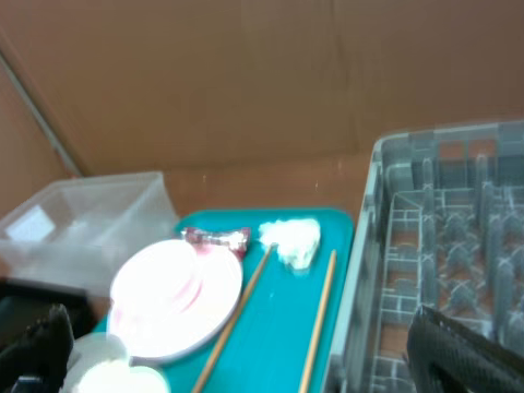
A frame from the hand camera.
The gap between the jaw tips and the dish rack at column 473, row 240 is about 39.2 centimetres.
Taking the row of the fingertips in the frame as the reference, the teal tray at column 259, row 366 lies below it.
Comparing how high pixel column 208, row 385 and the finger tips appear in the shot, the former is lower.
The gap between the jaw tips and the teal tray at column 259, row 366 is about 30.1 centimetres.
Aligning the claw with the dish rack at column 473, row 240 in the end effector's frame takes 25.8 centimetres right and 13.6 centimetres down.
